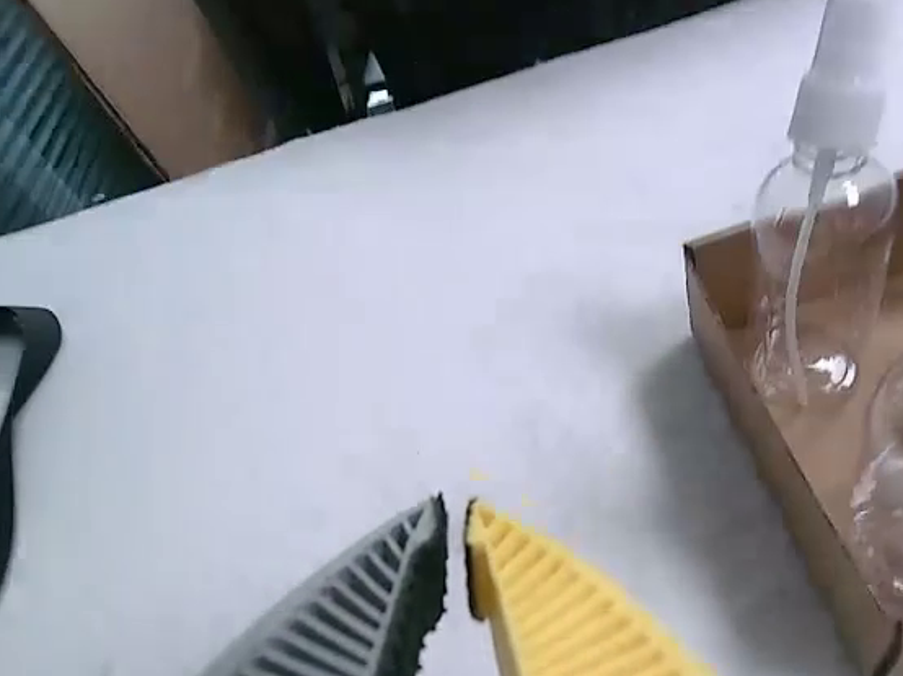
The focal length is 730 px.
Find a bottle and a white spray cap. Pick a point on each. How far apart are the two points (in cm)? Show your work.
Bottle: pixel (827, 204), depth ≈ 21.3 cm
White spray cap: pixel (838, 114), depth ≈ 19.6 cm
Offset across the image ≈ 2.0 cm
Depth offset = 21.3 − 19.6 = 1.7 cm
Total distance = √(offset across the image² + depth offset²) = √(2.0² + 1.7²) = 2.6 cm
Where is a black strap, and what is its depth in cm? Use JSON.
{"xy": [33, 326], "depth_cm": 41.0}
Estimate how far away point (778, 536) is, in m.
0.248
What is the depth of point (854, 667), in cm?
21.8
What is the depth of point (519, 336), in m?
0.334
